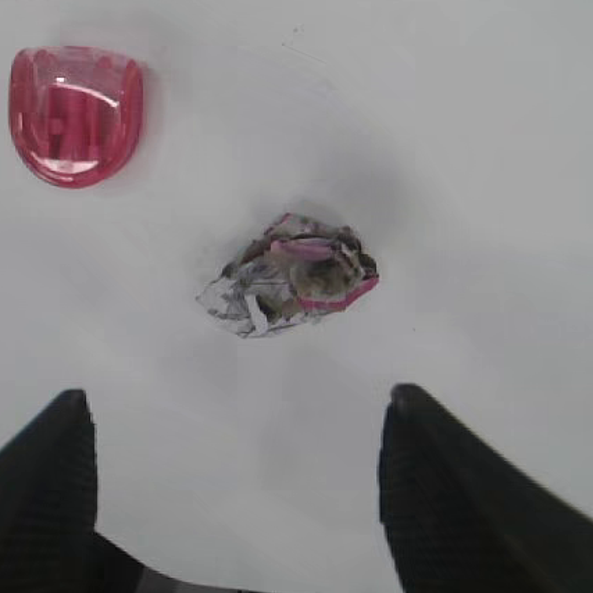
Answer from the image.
Work out how far the crumpled printed-paper wad at <289, 274> is from the glossy translucent pink plastic sharpener at <74, 113>. -> 0.078 m
Determine whether the glossy translucent pink plastic sharpener at <74, 113> is wider than 0.066 m. -> no
